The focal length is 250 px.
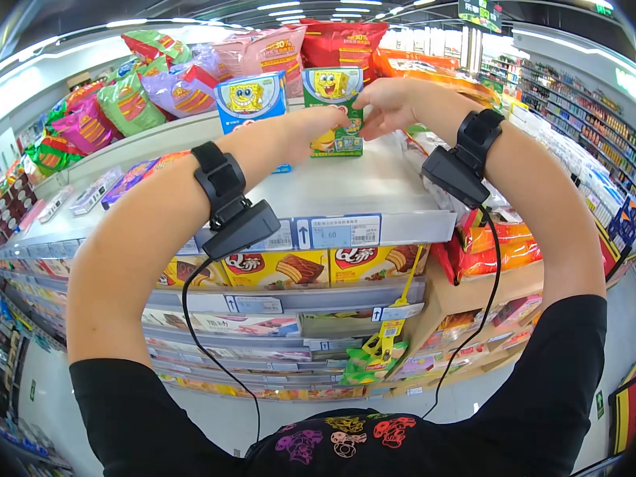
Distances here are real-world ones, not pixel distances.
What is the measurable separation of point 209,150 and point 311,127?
112 mm

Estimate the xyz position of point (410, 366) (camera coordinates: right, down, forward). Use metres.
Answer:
(0.258, 0.355, 0.580)

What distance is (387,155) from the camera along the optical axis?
1.318 ft

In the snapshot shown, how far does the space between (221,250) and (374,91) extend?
24.3 centimetres

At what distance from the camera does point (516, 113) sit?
243.7 centimetres

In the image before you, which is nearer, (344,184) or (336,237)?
(336,237)

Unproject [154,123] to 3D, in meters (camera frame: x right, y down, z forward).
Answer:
(-0.468, -0.331, 0.531)

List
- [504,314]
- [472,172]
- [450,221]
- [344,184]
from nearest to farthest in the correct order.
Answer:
[472,172] < [450,221] < [344,184] < [504,314]

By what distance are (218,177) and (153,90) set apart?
0.552 m

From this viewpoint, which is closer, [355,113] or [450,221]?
[450,221]

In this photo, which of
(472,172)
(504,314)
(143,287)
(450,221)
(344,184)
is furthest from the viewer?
(504,314)

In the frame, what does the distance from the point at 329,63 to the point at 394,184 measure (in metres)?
0.334

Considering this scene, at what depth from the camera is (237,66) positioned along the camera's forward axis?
0.412m

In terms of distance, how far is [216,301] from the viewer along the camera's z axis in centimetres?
38.2

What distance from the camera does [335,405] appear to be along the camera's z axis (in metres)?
1.152

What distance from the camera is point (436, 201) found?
30.3 centimetres

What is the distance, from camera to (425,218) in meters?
0.273

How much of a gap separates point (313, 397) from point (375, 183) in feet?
3.704

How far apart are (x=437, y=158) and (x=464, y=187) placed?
0.039 m

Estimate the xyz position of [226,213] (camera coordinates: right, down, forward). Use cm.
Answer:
(-7.8, -2.2, 20.0)

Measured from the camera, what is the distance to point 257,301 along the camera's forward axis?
0.382 m

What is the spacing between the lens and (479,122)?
169mm
